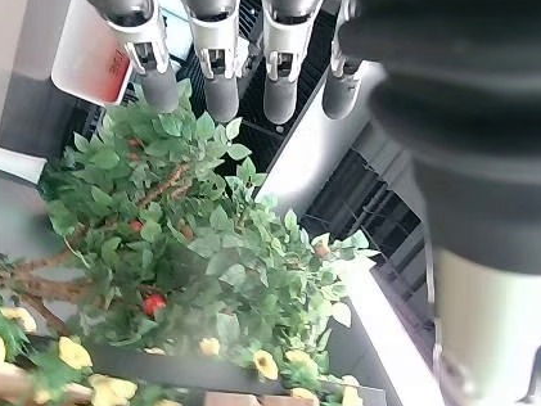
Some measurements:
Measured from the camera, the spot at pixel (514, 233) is 0.075 metres away.
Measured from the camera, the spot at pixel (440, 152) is 0.072 metres away.
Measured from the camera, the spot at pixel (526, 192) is 0.069 metres away.
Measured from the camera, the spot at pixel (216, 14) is 0.142 metres away.
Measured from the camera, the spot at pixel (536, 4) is 0.052 metres away.
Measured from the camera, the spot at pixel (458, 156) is 0.070 metres away.
